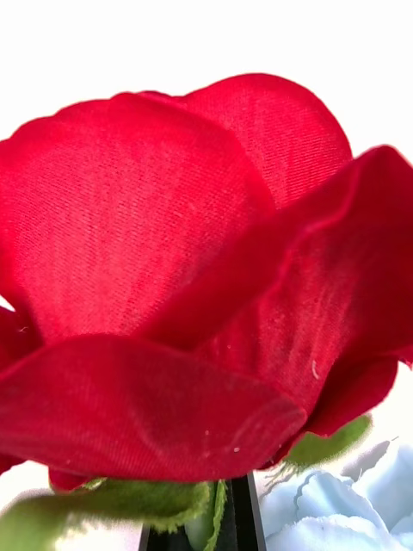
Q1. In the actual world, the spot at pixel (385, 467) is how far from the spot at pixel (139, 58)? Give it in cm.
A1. 14.8cm

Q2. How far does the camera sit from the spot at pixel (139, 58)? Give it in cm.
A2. 10.3cm

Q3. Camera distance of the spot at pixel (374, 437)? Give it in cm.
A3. 10.5cm

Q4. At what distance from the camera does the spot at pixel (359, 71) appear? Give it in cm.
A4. 10.2cm

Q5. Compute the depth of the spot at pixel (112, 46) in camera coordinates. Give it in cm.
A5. 10.3cm

